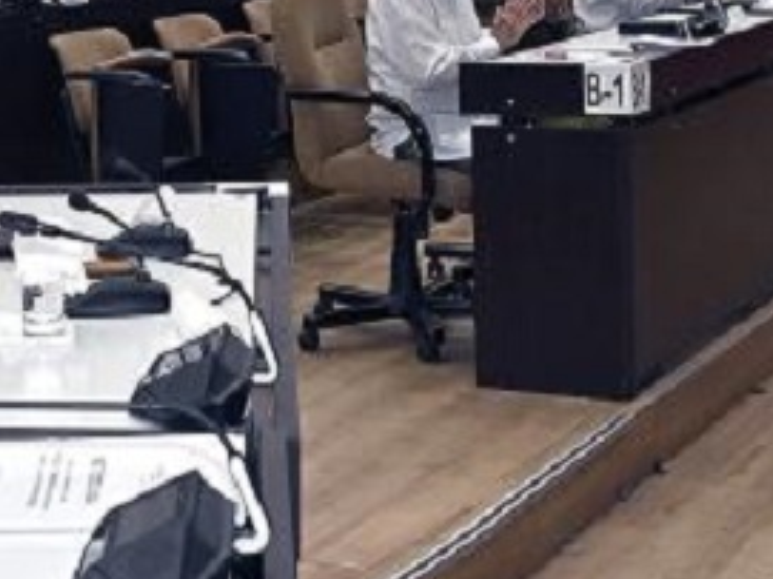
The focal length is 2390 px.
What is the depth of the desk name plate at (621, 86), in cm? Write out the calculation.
Opposite edges: (583, 86), (651, 86)
Real span across the line of sight ~ 15.2 cm
Apparent span = 651 - 583 = 68 px
Distance from the camera = focal length * real span / apparent span = 2390 * 15.2 / 68 = 534.2 cm
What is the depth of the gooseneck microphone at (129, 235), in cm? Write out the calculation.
Opposite edges: (66, 197), (194, 250)
Real span across the line of sight ~ 20.3 cm
Apparent span = sqrt((194 - 66)**2 + (250 - 197)**2) = 139 px
Distance from the camera = focal length * real span / apparent span = 2390 * 20.3 / 139 = 349.0 cm
